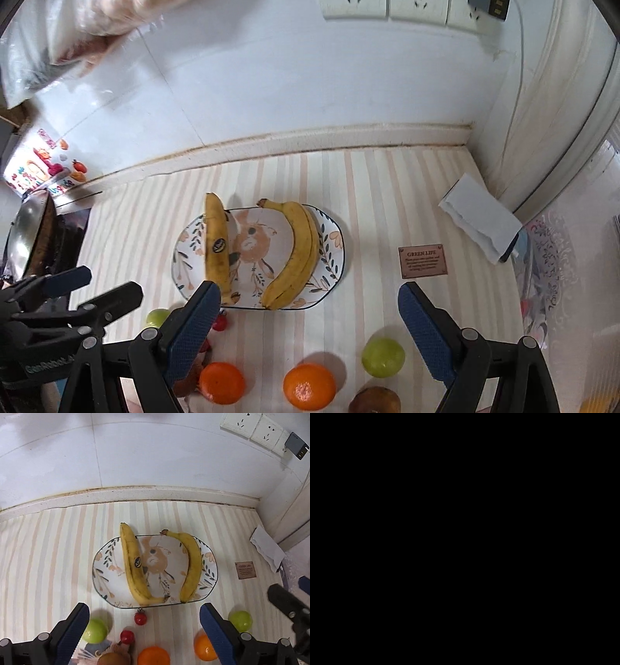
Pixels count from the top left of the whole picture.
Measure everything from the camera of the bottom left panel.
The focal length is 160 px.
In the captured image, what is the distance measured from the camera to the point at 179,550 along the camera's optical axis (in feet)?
1.223

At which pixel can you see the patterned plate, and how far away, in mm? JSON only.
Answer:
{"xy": [102, 576], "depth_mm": 309}

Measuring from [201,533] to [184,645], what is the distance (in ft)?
0.940

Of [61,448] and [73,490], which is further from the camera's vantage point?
[73,490]

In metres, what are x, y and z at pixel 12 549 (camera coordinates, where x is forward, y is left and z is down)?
(0.317, 0.420, 0.013)

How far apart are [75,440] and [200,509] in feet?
1.271

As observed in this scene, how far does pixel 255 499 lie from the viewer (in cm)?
49.2

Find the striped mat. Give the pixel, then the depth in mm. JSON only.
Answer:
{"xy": [41, 554], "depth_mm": 328}

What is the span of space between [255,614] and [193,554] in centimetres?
25.3

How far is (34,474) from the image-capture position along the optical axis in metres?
0.289

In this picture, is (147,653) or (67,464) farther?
(67,464)

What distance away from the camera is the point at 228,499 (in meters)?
0.482

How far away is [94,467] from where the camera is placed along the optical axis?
33.6 cm

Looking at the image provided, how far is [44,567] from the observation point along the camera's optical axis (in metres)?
0.313

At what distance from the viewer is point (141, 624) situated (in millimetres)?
272

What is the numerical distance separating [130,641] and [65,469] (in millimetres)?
418

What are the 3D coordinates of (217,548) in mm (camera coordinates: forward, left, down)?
(404, -173, 21)

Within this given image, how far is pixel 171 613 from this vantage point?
0.304 metres

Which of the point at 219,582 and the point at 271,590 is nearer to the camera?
the point at 271,590
